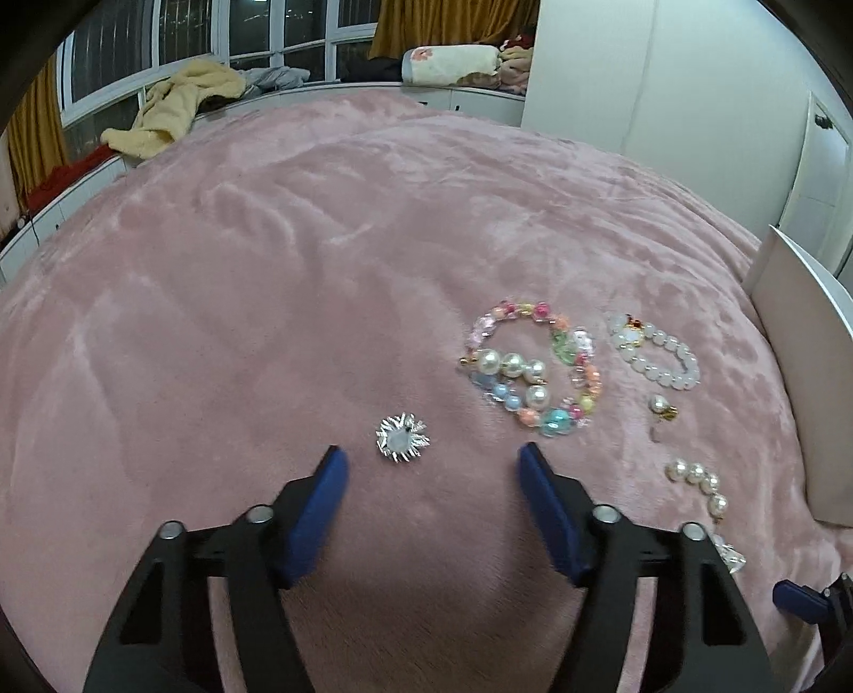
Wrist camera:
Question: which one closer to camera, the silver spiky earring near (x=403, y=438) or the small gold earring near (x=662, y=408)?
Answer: The silver spiky earring

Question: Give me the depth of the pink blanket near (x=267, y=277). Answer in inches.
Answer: 6.5 inches

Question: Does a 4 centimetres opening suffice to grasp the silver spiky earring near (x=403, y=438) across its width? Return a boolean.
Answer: True

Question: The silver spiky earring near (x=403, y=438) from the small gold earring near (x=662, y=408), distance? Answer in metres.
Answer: 0.143 metres

